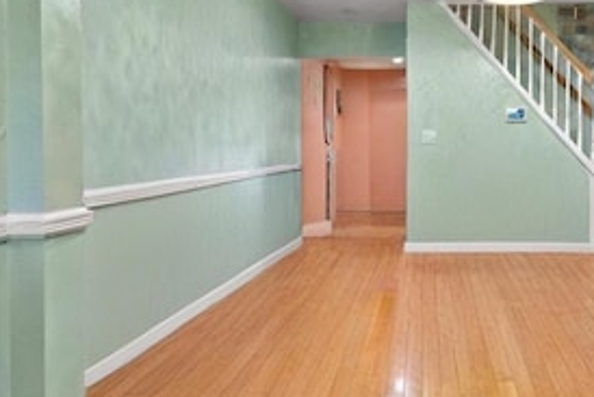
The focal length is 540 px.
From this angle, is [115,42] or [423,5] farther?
[423,5]

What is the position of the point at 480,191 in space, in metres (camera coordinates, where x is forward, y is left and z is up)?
(5.45, -1.94, 0.07)

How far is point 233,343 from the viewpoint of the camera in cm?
344

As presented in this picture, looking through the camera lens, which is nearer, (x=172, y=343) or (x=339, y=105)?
(x=172, y=343)

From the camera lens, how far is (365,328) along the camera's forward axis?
3.51m

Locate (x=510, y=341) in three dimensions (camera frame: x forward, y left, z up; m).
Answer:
(3.06, -1.26, -0.84)

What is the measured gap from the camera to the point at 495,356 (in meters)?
2.88

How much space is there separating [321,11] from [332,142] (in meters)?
2.19

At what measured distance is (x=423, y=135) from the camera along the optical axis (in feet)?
18.0

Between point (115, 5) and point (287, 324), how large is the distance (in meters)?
2.11

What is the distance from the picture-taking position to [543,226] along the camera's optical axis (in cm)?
529

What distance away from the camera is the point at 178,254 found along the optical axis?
3.77 m

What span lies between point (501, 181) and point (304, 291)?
7.77 feet

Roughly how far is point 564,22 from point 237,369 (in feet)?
16.3

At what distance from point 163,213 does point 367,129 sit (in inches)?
239

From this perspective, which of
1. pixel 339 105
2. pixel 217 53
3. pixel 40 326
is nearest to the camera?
pixel 40 326

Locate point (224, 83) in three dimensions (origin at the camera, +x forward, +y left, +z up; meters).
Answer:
(4.36, 0.50, 0.90)

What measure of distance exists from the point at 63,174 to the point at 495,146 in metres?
4.23

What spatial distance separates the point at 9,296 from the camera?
85.5 inches

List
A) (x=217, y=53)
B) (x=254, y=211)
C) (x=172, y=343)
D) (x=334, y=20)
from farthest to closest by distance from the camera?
(x=334, y=20)
(x=254, y=211)
(x=217, y=53)
(x=172, y=343)

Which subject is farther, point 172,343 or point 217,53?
point 217,53

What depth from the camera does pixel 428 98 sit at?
5417 mm

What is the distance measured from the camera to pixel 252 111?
16.4 feet
